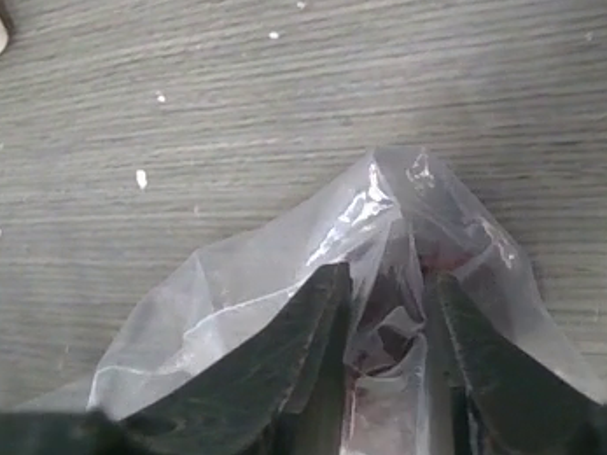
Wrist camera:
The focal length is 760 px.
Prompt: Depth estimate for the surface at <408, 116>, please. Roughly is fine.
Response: 7 inches

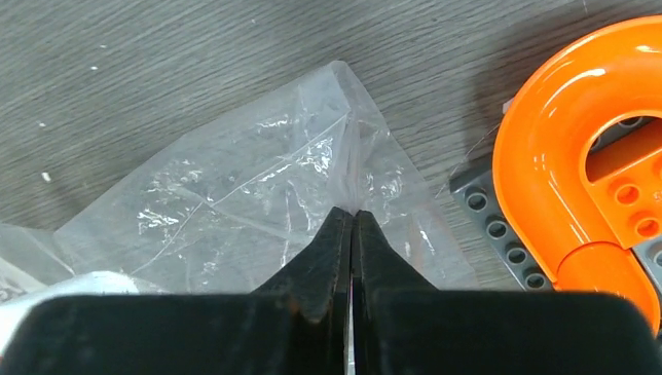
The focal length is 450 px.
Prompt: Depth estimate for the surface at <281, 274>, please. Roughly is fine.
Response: 4 inches

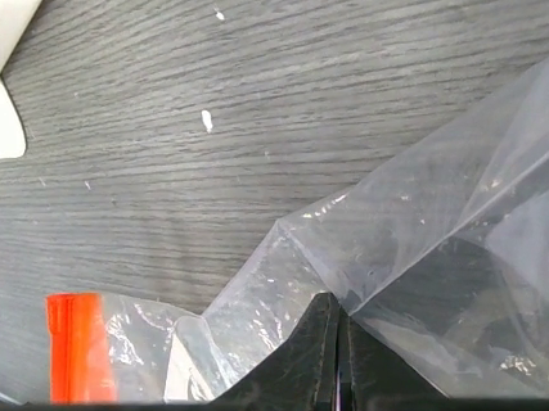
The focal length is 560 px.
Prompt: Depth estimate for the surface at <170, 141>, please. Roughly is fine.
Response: 7 inches

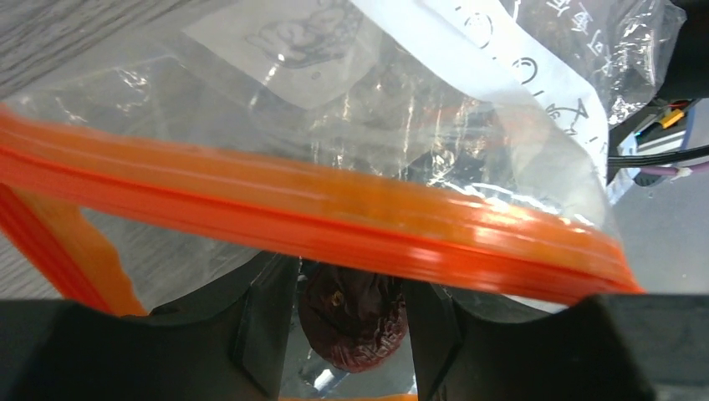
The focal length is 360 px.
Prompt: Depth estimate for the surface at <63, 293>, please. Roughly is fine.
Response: 5 inches

